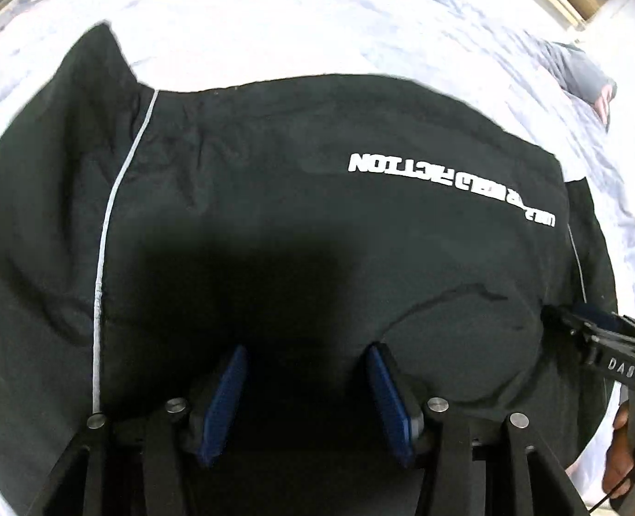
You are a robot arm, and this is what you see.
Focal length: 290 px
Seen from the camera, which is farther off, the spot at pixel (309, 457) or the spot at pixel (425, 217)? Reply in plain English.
The spot at pixel (425, 217) is more distant.
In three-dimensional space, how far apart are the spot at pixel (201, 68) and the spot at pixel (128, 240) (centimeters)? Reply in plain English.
That's roughly 18.8 centimeters.
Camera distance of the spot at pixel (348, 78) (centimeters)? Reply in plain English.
Roughly 12.6 centimeters from the viewpoint.
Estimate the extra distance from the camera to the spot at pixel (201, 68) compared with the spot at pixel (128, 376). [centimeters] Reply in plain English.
By about 10.1 centimeters.
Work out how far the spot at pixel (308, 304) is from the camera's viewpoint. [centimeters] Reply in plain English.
11.5 centimeters, roughly.
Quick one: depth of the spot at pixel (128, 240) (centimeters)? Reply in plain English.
Somewhere near 10.7 centimeters.
